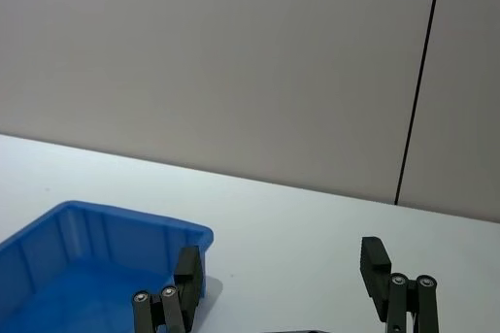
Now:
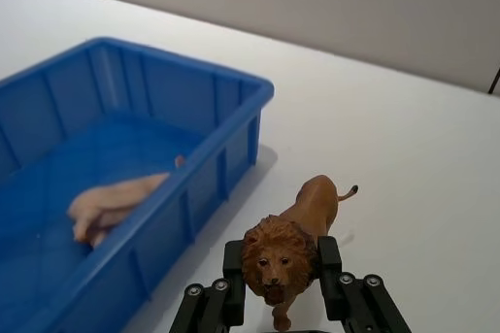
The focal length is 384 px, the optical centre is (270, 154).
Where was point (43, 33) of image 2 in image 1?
[7, 187]
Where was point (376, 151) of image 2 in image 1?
[305, 270]
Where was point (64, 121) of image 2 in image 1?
[34, 278]
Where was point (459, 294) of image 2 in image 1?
out of view
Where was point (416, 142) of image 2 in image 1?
[338, 256]
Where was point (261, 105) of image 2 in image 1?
[205, 249]
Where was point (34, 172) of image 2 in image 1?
[6, 331]
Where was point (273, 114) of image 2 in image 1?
[218, 245]
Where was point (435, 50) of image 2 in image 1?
[347, 173]
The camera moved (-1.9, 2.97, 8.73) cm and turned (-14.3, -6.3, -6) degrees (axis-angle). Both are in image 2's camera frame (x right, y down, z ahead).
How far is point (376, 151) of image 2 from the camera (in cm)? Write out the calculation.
Match in image 1: (305, 270)
Lens distortion: small
With the camera's turn undone = (305, 270) rotated by (14.3, 6.3, 6) degrees = (339, 177)
Parallax in x = 339 - 376 = -37 px
Pixels from centre = 339 - 270 = 69 px
Depth = (focal length * move right - pixels from centre * move ahead) / parallax = (384 * (-1.9) - 69 * 8.73) / (-37) = (-729.6 - 602.37) / (-37) = -1331.97 / (-37) = 36.0 cm
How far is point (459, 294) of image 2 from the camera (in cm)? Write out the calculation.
Match in image 1: out of view, so can't triangulate
Depth ~ 24.8 cm
